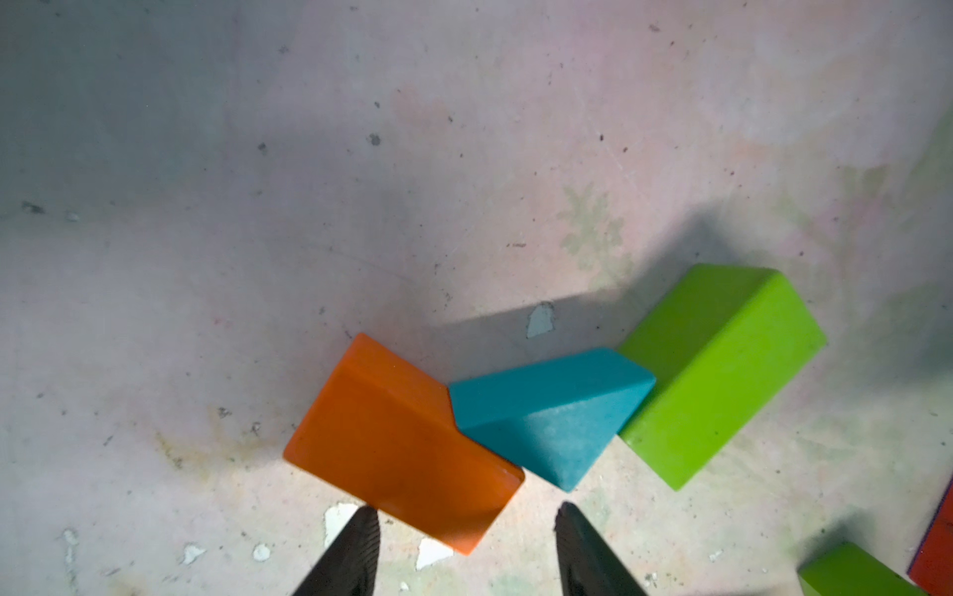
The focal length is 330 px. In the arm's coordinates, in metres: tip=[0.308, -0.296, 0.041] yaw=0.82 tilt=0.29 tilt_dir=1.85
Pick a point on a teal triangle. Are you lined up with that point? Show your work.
Teal triangle: pixel (546, 412)
Where the gripper would land: (469, 499)
Gap right in the image ≈ 0.021 m
Gap up in the image ≈ 0.026 m
Image right, in the arm's axes = (cos(yaw), sin(yaw)) = (cos(0.82), sin(0.82)) = (0.682, 0.731)
Image up, in the arm's axes = (-sin(yaw), cos(yaw)) = (-0.731, 0.682)
Move = gap right × image right + gap up × image up = 0.021 × (0.682, 0.731) + 0.026 × (-0.731, 0.682) = (-0.005, 0.033) m
Goal = tip + move = (0.308, -0.296) + (-0.005, 0.033) = (0.303, -0.263) m
Length of the move = √((-0.005)² + 0.033²) = 0.033 m
Lined up (within 0.02 m)? 0.033 ≥ 0.02, so no
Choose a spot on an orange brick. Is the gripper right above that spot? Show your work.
Orange brick: pixel (397, 438)
Where the gripper would land: (469, 499)
Gap right in the image ≈ -0.018 m
Gap up in the image ≈ 0.023 m
Image right, in the arm's axes = (cos(yaw), sin(yaw)) = (cos(0.82), sin(0.82)) = (0.682, 0.731)
Image up, in the arm's axes = (-sin(yaw), cos(yaw)) = (-0.731, 0.682)
Move = gap right × image right + gap up × image up = -0.018 × (0.682, 0.731) + 0.023 × (-0.731, 0.682) = (-0.029, 0.003) m
Goal = tip + move = (0.308, -0.296) + (-0.029, 0.003) = (0.279, -0.293) m
Length of the move = √((-0.029)² + 0.003²) = 0.029 m
Lined up (within 0.02 m)? 0.029 ≥ 0.02, so no
